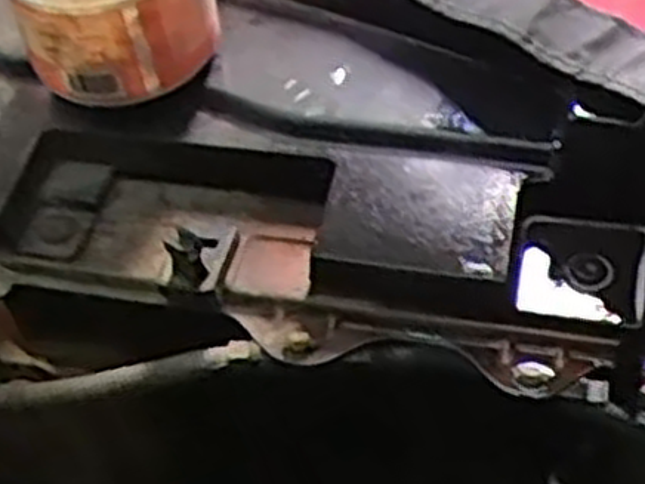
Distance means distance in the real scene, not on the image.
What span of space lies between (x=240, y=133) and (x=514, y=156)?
137 millimetres

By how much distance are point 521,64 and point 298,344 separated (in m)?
0.18

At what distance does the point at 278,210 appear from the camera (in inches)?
22.23

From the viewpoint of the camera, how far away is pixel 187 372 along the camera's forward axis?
52.2 centimetres

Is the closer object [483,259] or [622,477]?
[483,259]

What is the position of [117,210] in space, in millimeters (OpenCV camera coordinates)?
(-103, -16, 569)

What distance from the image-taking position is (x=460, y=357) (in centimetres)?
51.5

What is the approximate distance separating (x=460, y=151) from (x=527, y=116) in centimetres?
3.7

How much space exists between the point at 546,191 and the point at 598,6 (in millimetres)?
92

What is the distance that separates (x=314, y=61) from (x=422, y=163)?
0.286 ft

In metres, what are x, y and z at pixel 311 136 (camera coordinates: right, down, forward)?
(-0.005, -0.052, 0.550)

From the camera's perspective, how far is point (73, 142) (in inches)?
22.74

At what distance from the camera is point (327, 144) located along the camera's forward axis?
54.9cm

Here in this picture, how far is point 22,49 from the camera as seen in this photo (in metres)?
0.61

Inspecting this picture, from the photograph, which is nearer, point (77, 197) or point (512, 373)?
point (512, 373)

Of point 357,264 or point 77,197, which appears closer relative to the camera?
point 357,264

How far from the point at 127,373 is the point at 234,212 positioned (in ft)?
0.32

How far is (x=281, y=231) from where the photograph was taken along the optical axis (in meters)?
0.55

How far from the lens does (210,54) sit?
0.57 m

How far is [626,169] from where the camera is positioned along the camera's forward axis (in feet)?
1.71

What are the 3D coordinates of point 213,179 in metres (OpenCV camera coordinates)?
(-0.056, -0.032, 0.575)
